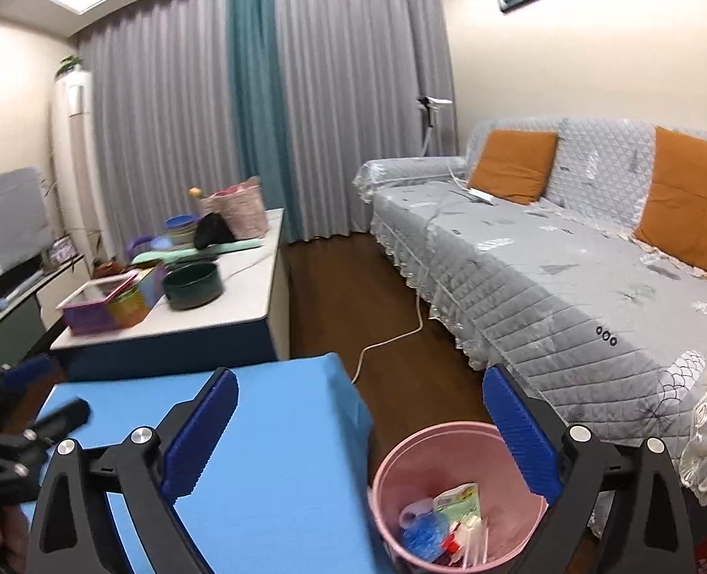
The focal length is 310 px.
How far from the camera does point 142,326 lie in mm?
542

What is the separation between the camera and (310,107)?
1993 mm

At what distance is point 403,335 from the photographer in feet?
3.806

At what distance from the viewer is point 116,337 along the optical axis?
508 mm

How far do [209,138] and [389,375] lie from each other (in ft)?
6.727

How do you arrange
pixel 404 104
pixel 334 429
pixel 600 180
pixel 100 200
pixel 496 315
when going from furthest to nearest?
pixel 404 104
pixel 100 200
pixel 600 180
pixel 496 315
pixel 334 429

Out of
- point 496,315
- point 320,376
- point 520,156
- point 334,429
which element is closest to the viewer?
point 334,429

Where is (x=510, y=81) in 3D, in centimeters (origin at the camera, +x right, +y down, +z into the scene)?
(92.6, -121.9, 137.8)

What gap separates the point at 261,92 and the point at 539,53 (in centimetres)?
180.5

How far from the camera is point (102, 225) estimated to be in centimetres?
163.8

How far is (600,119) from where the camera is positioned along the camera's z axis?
0.811 m

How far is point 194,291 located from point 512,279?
680mm

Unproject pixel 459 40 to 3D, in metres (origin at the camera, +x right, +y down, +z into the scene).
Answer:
(0.798, -1.893, 1.729)

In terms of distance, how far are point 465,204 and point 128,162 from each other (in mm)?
2393

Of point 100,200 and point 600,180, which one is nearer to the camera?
point 600,180

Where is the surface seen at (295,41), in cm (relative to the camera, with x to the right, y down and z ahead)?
(-44.2, -181.2, 174.5)

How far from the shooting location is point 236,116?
6.275 feet

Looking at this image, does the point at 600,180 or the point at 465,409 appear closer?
the point at 465,409

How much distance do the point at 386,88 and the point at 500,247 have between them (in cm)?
192.4

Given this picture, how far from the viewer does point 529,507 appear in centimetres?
30.9

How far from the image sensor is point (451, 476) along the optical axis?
1.515ft

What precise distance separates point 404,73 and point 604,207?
184.9 cm

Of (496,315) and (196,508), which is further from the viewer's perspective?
(496,315)
